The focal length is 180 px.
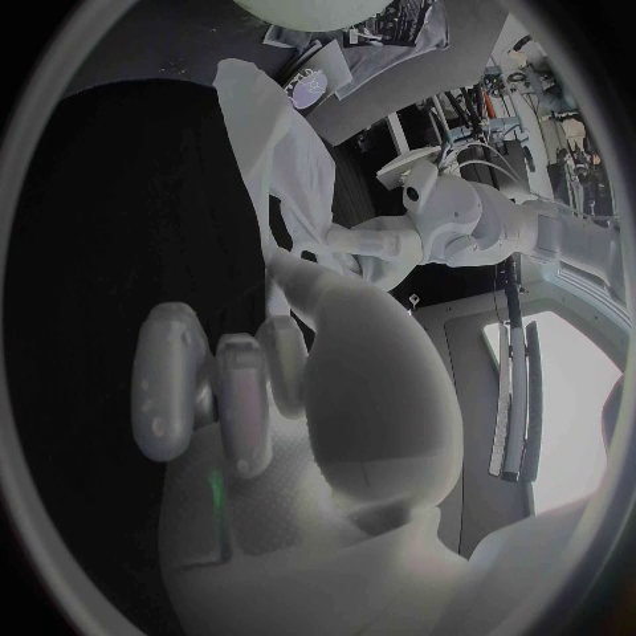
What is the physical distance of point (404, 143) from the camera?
106.7 centimetres
